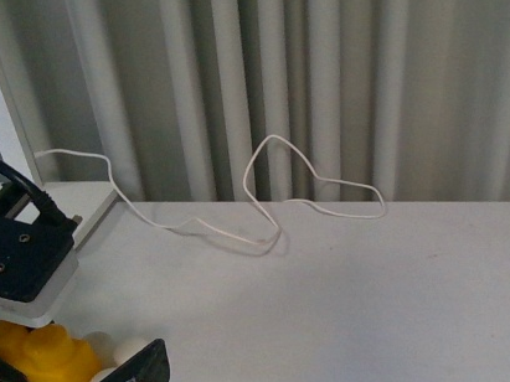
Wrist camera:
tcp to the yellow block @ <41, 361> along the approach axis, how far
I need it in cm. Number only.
14
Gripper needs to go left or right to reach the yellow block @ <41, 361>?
left
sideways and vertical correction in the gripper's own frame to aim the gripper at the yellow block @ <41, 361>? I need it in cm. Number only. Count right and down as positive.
-17, 13
